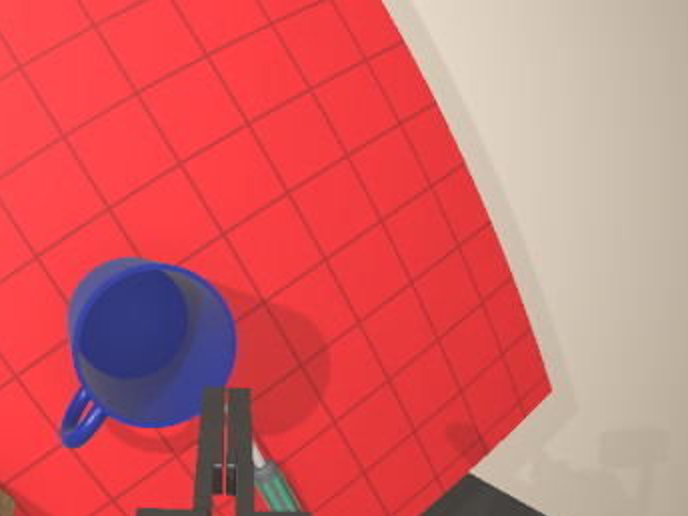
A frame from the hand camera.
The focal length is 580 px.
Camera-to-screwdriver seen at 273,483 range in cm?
39cm
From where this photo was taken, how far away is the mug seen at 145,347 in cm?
36cm
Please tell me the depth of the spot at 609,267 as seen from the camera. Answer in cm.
152cm
